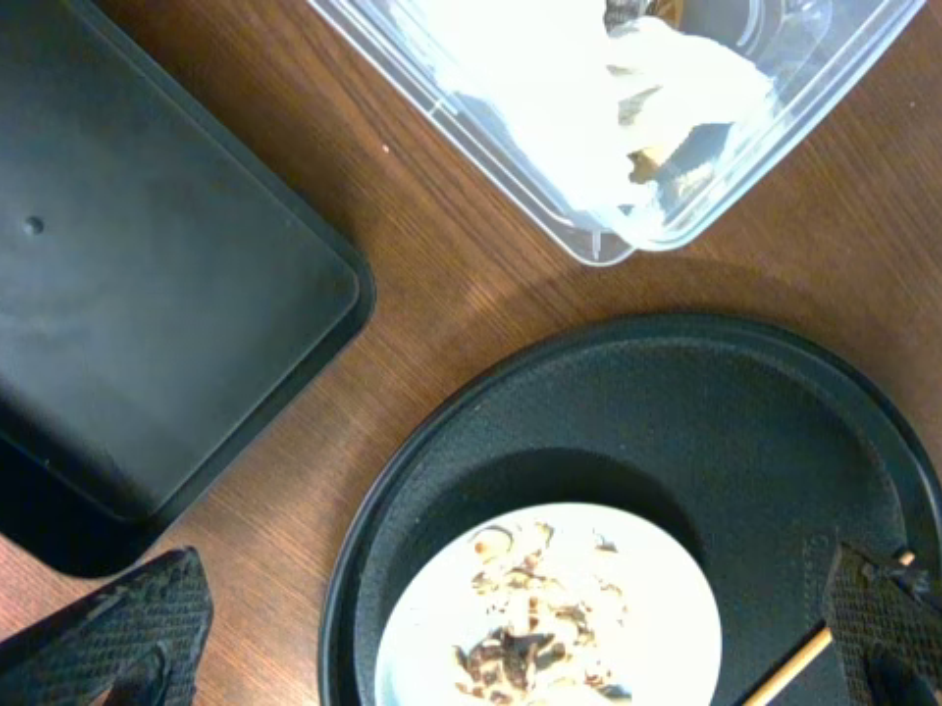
**If the round black tray at (685, 418) were dragged vertically to the bottom of the photo, would the bottom-left quarter contain it?**
no

**If this photo were printed as a transparency, would the shallow black rectangular tray at (132, 291) appear on the left or right when viewed face-down?**
right

